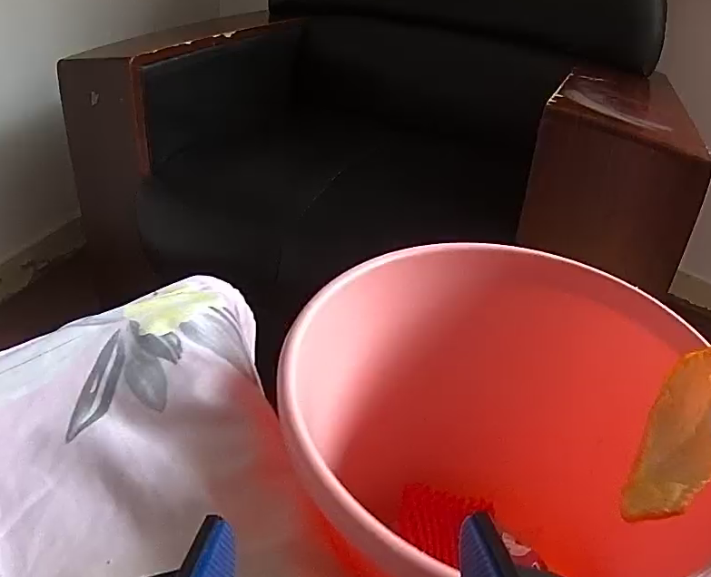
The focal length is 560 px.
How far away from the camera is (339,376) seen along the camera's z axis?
0.901ft

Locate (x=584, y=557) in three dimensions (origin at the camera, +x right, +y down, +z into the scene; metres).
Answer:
(0.145, 0.163, 0.299)

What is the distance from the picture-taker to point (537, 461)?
33.6 centimetres

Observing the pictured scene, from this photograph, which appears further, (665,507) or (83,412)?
(83,412)

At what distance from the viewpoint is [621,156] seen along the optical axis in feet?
1.626

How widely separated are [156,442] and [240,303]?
12.1 centimetres

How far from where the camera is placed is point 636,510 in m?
0.206

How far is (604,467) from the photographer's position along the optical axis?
0.301m

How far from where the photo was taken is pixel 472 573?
0.097 metres

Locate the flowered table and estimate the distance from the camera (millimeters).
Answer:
(64,459), 219 millimeters

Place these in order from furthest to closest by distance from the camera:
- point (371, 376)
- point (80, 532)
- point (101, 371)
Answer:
point (371, 376) > point (101, 371) > point (80, 532)

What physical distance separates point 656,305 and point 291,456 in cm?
22.0

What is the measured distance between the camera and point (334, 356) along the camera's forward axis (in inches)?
10.54

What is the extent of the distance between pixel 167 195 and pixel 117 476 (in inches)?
24.95

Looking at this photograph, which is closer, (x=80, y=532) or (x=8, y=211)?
(x=80, y=532)

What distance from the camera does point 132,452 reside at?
0.728 ft

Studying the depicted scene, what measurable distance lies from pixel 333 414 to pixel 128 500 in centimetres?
11.0

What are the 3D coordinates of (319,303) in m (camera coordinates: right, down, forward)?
(-0.017, 0.007, 0.257)
